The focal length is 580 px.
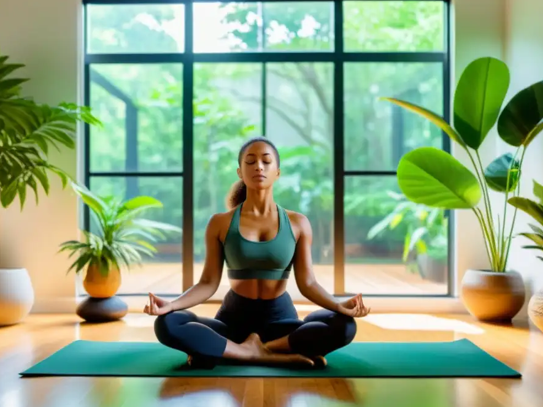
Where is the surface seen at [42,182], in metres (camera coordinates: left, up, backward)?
(1.53, 0.14, -3.87)

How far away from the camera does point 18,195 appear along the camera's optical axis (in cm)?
420

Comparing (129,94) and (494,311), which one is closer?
(494,311)

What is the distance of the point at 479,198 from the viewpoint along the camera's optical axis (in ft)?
12.6

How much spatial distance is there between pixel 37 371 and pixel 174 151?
2468 millimetres

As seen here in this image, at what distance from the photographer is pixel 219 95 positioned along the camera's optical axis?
15.3 ft

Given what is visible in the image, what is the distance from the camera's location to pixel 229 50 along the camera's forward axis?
4.60 meters

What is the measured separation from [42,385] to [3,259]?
2.40 m

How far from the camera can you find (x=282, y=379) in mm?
2350

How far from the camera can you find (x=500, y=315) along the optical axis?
3844mm

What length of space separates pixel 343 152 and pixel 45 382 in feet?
9.59

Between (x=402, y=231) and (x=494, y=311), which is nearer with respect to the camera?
(x=494, y=311)

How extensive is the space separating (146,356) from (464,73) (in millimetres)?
2736

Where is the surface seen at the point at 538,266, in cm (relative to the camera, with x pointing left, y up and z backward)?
(-184, -43, -397)

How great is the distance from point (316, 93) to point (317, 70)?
18 centimetres

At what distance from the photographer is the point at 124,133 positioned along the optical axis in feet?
15.2

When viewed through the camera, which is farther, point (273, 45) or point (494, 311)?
point (273, 45)

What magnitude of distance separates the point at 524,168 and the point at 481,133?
21.7 inches

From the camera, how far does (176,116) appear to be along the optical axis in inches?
183

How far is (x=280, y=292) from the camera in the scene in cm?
267

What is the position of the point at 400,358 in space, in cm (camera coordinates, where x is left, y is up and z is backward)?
(-61, -74, -273)
